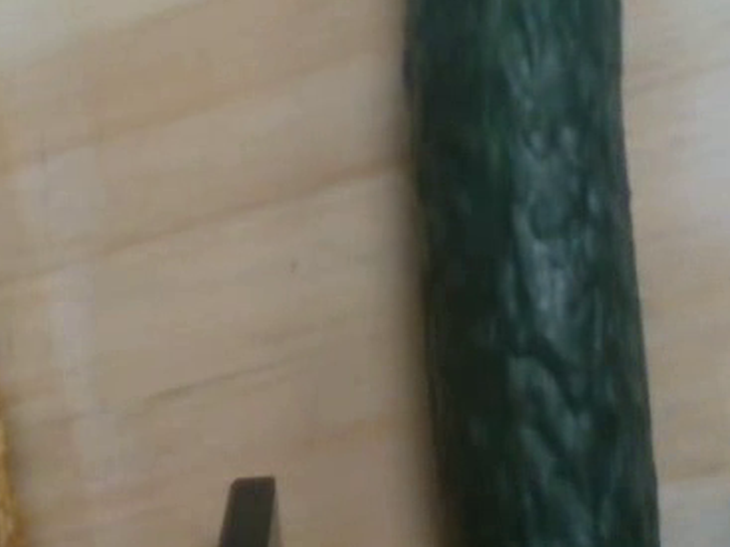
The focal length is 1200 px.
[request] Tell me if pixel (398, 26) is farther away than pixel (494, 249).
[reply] Yes
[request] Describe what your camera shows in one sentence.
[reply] A dark green cucumber lies on a pale wooden surface, with a dark gripper-like tip at the bottom edge and a bit of something orange-yellow at the left edge.
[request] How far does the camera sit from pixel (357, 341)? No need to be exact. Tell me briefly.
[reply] It's roughly 9 inches from the lens.
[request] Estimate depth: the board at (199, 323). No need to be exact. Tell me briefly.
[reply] Around 10 inches.
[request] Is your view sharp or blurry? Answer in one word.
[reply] Blurry
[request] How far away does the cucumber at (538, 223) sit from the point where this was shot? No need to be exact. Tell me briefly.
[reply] Approximately 8 inches.
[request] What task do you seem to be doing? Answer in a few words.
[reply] Possibly reaching for a cucumber
